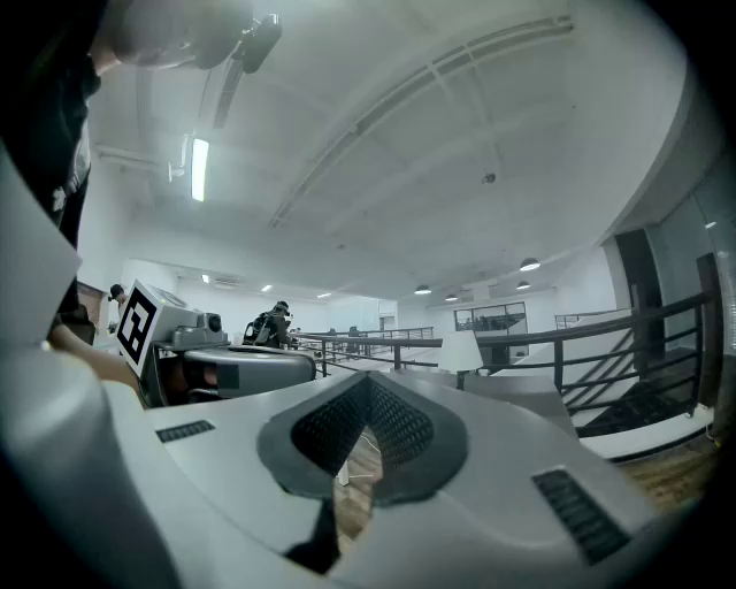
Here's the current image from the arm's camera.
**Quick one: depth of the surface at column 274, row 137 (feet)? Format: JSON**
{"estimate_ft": 5.7}

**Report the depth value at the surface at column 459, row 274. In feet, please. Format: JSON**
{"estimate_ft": 20.1}

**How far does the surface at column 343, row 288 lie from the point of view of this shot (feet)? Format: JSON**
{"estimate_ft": 16.9}

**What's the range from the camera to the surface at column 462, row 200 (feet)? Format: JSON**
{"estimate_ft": 10.6}

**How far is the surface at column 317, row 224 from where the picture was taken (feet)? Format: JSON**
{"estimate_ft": 13.1}

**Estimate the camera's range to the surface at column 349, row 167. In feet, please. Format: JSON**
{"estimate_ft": 8.3}

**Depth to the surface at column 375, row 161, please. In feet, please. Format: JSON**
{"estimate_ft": 8.0}

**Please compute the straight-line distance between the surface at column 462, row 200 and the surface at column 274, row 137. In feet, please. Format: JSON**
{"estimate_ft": 11.8}

